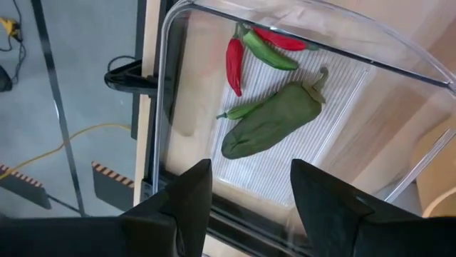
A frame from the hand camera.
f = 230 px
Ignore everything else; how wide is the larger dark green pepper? roughly 0.038m
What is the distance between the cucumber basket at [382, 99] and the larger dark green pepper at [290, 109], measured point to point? My estimate is 0.084m.
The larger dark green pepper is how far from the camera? Close to 0.200m.
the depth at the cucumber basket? 0.204m from the camera.
